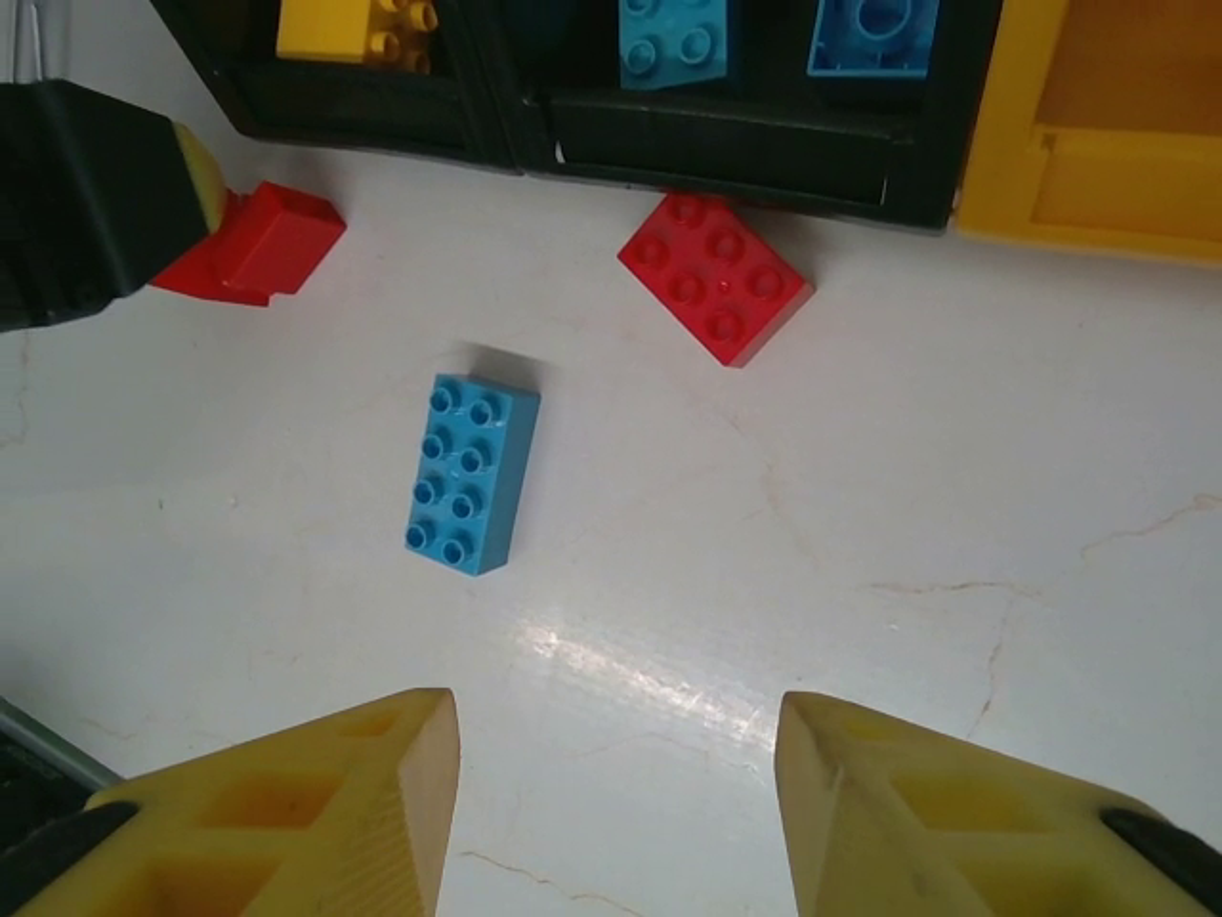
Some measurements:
Is the blue lego located at 472,472 wider than 0.015 meters across? Answer in JSON. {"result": true}
State whether the red lego located at 715,279 lies to the right or left of the blue lego located at 472,472 as seen in the image. Answer in JSON. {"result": "right"}
Horizontally in the photo, is the path from the yellow bin located at 1108,182 to the blue lego located at 472,472 to the right or to the left? Answer in JSON. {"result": "left"}
To reach the red lego located at 715,279, which vertical direction in the picture must the blue lego located at 472,472 travel? Answer in JSON. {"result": "up"}
To land on the yellow bin located at 1108,182, should the blue lego located at 472,472 move up or down on screen? Answer in JSON. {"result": "up"}
With the gripper fingers opening to 0.02 meters, is the red lego located at 715,279 narrow enough to fit between them? Answer in JSON. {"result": false}
